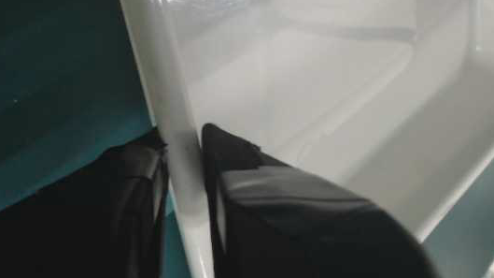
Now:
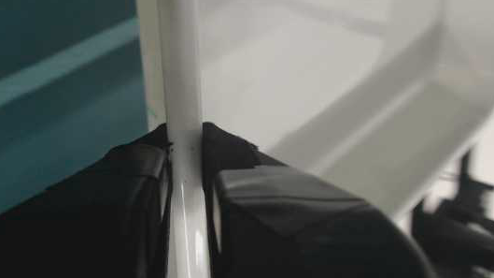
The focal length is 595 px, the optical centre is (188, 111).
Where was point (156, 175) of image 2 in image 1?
on the gripper
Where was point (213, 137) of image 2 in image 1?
on the gripper
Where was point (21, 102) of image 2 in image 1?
hidden
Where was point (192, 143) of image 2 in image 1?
moved
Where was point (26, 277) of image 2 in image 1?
on the gripper
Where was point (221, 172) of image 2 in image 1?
on the gripper
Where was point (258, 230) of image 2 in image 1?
on the gripper
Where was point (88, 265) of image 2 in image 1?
on the gripper
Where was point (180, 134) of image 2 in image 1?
moved
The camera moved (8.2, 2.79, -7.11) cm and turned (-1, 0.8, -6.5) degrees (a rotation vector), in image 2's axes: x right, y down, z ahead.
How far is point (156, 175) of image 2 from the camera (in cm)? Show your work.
Same point in image 1: it moves with the camera, so can't triangulate
Estimated depth ~ 12.1 cm
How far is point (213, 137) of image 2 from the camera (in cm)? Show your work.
Same point in image 1: it moves with the camera, so can't triangulate
Estimated depth ~ 14.9 cm
